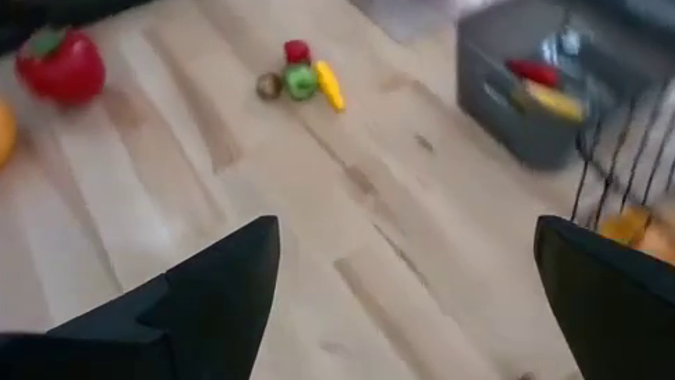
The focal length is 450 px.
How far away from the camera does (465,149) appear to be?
38.5 cm

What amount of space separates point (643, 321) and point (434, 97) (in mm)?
370

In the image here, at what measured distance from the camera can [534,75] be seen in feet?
1.332

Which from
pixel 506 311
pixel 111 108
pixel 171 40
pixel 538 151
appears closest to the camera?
pixel 506 311

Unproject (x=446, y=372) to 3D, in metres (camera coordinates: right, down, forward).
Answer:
(0.071, 0.116, 0.289)

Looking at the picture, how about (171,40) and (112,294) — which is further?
(171,40)

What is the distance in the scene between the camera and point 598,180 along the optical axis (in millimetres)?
356

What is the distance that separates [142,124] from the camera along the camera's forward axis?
17.06 inches

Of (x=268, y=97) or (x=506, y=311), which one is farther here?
(x=268, y=97)

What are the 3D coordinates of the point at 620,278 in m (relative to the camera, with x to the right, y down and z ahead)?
(0.049, 0.015, 0.074)

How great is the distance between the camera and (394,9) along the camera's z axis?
1.444ft

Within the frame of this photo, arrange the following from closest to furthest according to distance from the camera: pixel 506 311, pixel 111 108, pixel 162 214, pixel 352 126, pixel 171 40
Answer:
pixel 506 311 → pixel 162 214 → pixel 352 126 → pixel 111 108 → pixel 171 40

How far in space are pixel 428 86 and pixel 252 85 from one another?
17.4cm

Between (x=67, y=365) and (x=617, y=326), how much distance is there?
80 millimetres

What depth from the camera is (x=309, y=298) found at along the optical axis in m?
0.325

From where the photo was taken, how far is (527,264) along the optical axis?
323 mm

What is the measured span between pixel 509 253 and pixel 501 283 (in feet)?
0.084

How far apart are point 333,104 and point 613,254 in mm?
355

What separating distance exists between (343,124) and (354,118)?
12 millimetres

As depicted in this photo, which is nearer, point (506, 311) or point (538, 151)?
point (506, 311)

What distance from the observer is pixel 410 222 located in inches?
13.80

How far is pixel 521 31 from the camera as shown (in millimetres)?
411

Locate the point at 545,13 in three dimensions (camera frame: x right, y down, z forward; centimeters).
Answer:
(20.2, -17.2, 41.2)
